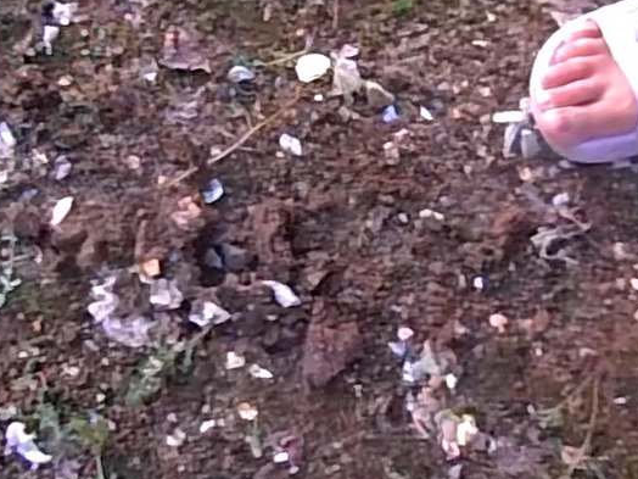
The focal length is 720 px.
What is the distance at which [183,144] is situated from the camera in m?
0.521

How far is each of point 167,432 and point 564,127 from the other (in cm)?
34.5

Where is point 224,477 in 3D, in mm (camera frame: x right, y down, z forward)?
(-61, 152, 459)

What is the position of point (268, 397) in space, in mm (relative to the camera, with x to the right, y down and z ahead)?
(-34, 105, 477)

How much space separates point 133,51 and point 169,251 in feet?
0.565

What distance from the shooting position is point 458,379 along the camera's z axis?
0.490m

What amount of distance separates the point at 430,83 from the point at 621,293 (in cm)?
20.6

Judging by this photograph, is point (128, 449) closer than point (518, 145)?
Yes

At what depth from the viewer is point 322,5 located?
1.859 feet

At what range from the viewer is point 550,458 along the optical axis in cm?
47.7

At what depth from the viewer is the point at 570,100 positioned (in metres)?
0.519

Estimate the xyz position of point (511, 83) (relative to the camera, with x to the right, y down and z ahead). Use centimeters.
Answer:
(14.7, -11.9, 55.3)

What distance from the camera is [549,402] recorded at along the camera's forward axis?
48.9 cm

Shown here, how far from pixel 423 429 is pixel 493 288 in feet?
0.369

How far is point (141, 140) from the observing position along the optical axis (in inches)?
20.49

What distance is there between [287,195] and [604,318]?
241mm

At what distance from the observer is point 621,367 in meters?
0.500

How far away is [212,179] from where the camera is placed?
514 mm

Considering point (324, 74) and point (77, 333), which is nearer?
point (77, 333)

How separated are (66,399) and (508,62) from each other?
40.5cm
